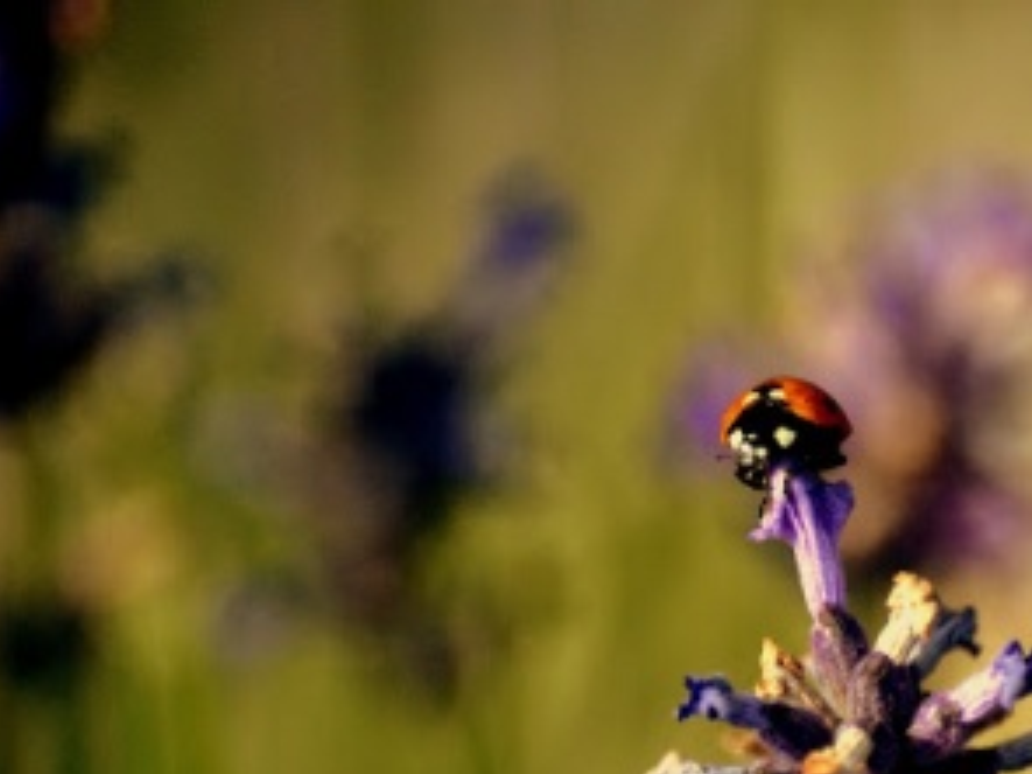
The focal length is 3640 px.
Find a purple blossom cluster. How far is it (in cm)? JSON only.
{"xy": [932, 362], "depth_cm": 23.1}
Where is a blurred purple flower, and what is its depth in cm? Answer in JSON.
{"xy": [428, 422], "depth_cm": 23.5}
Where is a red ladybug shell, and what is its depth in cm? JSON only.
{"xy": [781, 429], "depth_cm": 14.3}
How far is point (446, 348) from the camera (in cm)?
24.1
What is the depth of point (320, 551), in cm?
23.5
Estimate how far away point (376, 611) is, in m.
0.23
